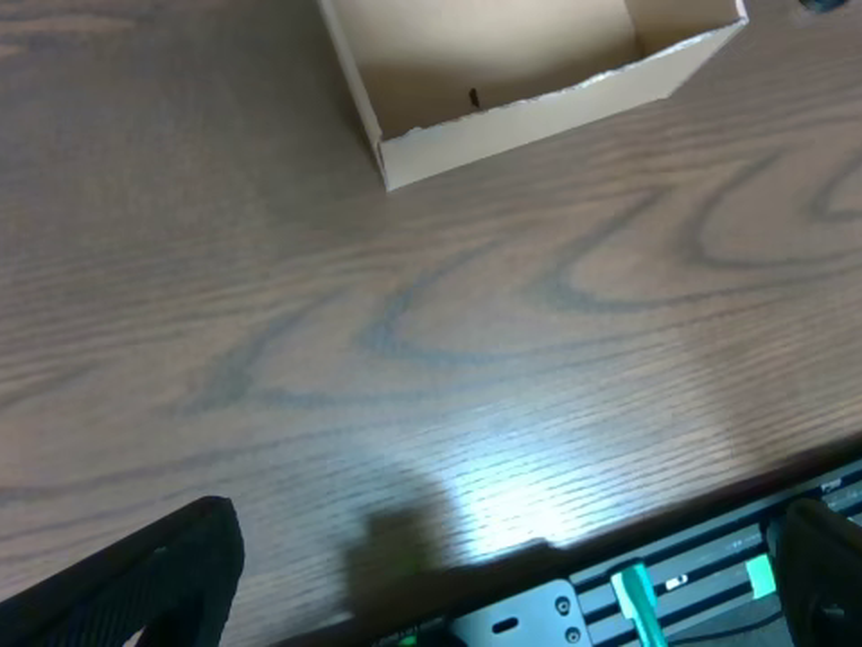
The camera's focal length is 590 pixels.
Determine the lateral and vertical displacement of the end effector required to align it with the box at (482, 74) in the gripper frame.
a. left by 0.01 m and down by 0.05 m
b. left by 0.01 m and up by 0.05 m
b. left by 0.01 m and up by 0.05 m
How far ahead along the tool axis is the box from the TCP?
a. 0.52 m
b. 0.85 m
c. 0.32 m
c. 0.32 m
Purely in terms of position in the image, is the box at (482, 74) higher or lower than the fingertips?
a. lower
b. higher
b. higher
